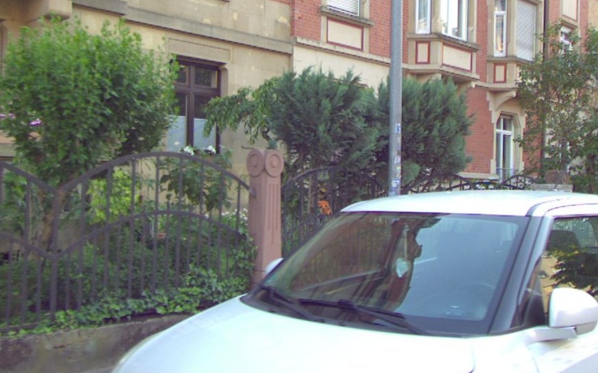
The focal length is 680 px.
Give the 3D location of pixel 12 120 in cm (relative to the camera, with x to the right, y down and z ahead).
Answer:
(-216, -48, 496)

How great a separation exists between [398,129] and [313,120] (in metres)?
0.98

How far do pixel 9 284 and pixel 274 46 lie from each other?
421 inches

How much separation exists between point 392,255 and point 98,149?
2.51m

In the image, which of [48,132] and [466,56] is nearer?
[48,132]

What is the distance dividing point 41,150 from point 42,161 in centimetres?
10

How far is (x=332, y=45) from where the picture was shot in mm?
15942

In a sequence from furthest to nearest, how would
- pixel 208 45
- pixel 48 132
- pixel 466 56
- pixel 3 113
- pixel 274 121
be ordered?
1. pixel 466 56
2. pixel 208 45
3. pixel 274 121
4. pixel 48 132
5. pixel 3 113

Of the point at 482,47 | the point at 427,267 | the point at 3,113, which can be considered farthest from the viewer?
the point at 482,47

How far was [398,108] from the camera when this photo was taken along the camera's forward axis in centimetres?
767

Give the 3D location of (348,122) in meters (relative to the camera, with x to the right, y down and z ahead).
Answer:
(0.53, -0.67, 7.46)

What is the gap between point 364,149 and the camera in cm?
741

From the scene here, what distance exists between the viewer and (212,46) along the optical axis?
1362 centimetres

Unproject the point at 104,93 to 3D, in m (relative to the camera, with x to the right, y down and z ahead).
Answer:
(-1.48, -0.68, 5.05)

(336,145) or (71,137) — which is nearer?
(71,137)

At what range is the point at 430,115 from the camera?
27.0ft

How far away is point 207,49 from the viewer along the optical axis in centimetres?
1355

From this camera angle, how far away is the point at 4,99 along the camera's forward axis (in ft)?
16.0

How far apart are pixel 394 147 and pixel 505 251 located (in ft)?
10.2

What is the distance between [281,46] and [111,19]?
10.0 m

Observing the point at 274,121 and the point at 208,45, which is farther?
the point at 208,45

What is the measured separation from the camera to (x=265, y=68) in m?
14.7

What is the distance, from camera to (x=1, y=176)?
15.2 ft
